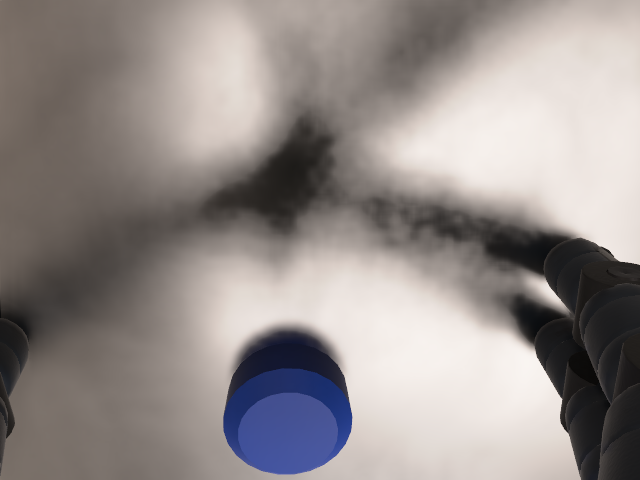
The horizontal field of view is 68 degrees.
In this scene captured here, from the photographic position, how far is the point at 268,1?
0.104 meters

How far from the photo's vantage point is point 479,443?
14.7cm

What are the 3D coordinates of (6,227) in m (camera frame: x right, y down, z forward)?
(-0.076, -0.003, 0.116)

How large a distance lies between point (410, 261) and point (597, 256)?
4.3cm

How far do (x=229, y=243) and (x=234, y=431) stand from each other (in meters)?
0.048

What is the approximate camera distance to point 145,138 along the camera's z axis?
0.112m

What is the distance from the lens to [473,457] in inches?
5.86

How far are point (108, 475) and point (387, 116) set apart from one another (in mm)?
130

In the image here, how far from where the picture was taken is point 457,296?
13.0 cm

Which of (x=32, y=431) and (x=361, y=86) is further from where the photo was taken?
(x=32, y=431)

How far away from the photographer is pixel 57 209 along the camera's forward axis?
116mm

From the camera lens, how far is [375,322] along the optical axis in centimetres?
13.1

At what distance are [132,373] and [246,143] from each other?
2.80 inches

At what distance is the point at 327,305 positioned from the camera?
12.9 centimetres

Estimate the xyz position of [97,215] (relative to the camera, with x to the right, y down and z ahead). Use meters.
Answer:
(-0.054, -0.006, 0.117)

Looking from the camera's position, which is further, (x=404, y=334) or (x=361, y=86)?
(x=404, y=334)

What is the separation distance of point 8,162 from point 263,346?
0.252 feet

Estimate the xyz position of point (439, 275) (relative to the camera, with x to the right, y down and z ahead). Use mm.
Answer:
(32, 9, 128)

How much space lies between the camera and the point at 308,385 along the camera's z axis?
0.392 ft

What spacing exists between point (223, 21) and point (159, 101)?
2.3 centimetres
